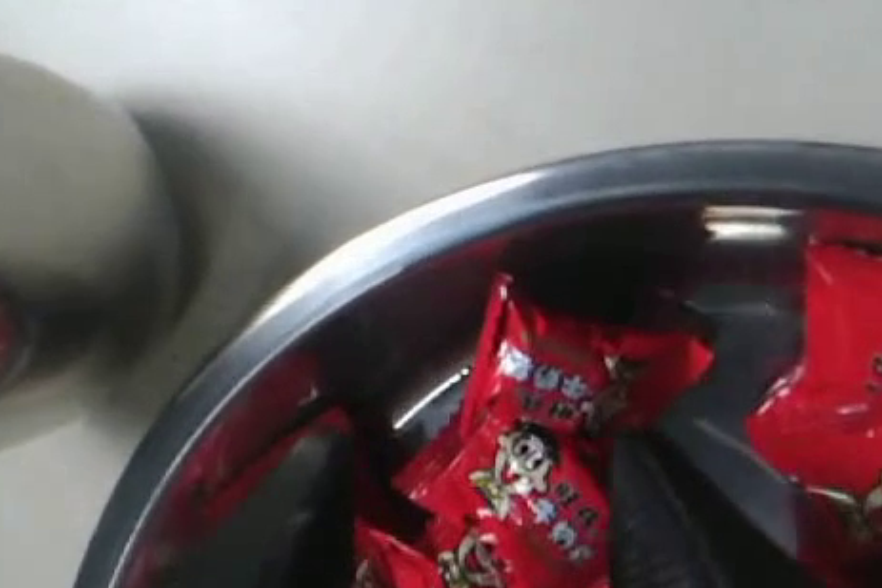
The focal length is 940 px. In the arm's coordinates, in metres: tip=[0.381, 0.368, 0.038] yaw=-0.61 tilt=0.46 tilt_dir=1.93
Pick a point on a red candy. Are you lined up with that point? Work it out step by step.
Red candy: at (522, 518)
Going straight down, the gripper lands at: (561, 424)
Gap right in the image ≈ -0.006 m
Gap up in the image ≈ -0.016 m
Image right, in the arm's axes = (cos(yaw), sin(yaw)) = (cos(-0.61), sin(-0.61)) = (0.820, -0.573)
Image up, in the arm's axes = (-sin(yaw), cos(yaw)) = (0.573, 0.820)
Move = gap right × image right + gap up × image up = -0.006 × (0.820, -0.573) + (-0.016) × (0.573, 0.820) = (-0.014, -0.010) m
Goal = tip + move = (0.381, 0.368) + (-0.014, -0.010) = (0.367, 0.358) m
Length of the move = √((-0.014)² + (-0.010)²) = 0.017 m
Lined up (within 0.02 m)? 0.017 < 0.02, so yes
